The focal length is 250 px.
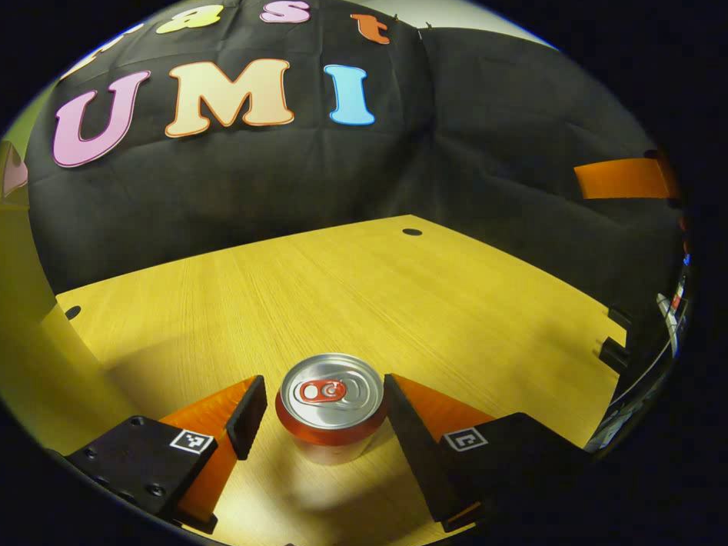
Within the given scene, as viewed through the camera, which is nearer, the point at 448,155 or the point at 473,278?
the point at 473,278

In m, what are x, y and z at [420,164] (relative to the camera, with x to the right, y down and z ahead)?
(0.193, -0.393, 0.699)

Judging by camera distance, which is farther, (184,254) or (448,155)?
(448,155)

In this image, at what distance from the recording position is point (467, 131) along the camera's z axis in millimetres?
596

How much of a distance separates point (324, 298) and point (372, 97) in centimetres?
64.2

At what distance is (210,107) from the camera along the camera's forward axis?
1.154 feet

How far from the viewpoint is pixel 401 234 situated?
586 millimetres

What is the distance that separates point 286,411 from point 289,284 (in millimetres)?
283

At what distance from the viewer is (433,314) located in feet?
1.043

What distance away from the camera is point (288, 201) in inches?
23.01

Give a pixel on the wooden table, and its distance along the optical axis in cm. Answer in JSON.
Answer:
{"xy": [370, 303], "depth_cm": 33.2}

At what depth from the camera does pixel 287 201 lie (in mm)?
583

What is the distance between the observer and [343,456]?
10.7 centimetres

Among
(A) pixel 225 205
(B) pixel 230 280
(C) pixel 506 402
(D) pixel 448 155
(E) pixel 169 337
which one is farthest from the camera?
(D) pixel 448 155

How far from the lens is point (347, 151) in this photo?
0.579 m

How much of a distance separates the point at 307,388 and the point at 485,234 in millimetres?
766

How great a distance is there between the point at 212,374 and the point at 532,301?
50.3 cm

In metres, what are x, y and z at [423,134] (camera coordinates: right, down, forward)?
(0.212, -0.505, 0.654)

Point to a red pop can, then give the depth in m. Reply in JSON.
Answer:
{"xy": [331, 403], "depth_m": 0.096}
